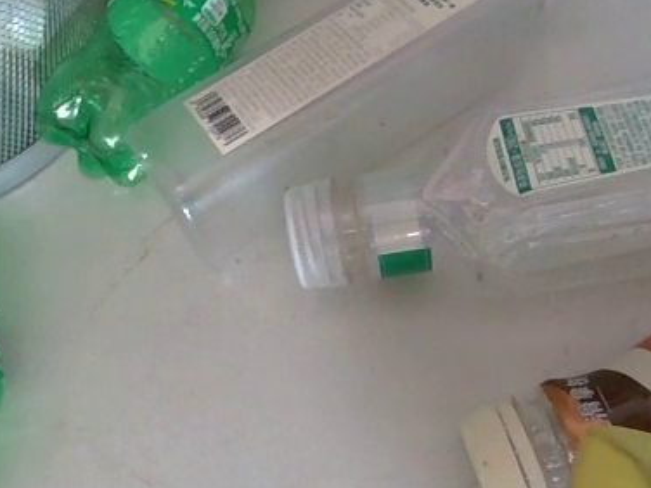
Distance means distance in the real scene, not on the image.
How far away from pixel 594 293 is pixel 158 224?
0.601 feet

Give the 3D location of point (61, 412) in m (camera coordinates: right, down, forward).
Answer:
(-0.106, 0.068, 0.266)

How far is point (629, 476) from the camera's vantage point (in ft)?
0.283

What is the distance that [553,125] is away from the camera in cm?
23.3

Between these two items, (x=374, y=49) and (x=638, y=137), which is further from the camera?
(x=374, y=49)

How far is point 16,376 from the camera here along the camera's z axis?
0.908 ft

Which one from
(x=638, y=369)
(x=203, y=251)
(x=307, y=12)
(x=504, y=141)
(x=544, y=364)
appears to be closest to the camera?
(x=638, y=369)

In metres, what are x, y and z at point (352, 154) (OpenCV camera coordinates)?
(0.010, -0.037, 0.279)

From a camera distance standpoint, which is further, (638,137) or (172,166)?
(172,166)

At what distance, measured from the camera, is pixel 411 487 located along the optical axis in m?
0.240

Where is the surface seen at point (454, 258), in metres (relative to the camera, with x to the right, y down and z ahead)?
(0.044, 0.005, 0.241)

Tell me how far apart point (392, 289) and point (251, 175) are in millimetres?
73

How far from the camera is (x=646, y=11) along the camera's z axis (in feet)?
1.083

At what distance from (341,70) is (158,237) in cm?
11.1

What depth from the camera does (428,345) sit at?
0.863 ft

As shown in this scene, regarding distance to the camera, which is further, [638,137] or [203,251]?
[203,251]

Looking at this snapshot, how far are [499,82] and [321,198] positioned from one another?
0.118 metres

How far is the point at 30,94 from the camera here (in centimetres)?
29.7

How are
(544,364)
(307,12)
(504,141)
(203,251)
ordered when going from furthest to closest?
1. (307,12)
2. (203,251)
3. (544,364)
4. (504,141)

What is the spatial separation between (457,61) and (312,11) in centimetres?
11.3

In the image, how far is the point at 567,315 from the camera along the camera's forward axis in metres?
0.263

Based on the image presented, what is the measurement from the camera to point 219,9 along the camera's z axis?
0.303 m

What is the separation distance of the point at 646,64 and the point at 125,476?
0.283m
